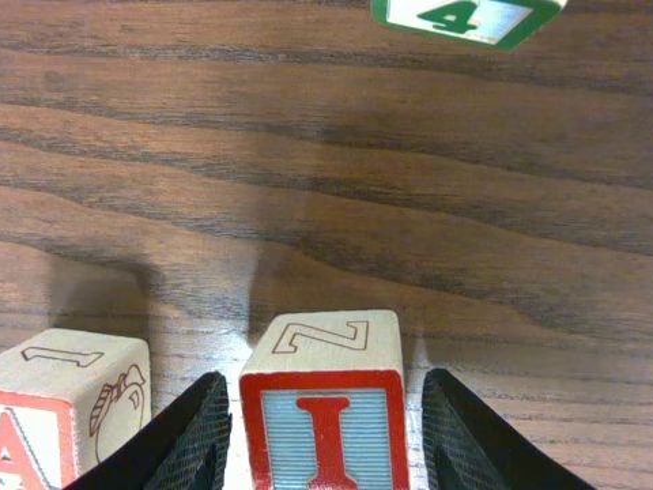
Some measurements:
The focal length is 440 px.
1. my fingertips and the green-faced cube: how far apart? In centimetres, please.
The separation between the fingertips and the green-faced cube measures 8.1 centimeters.
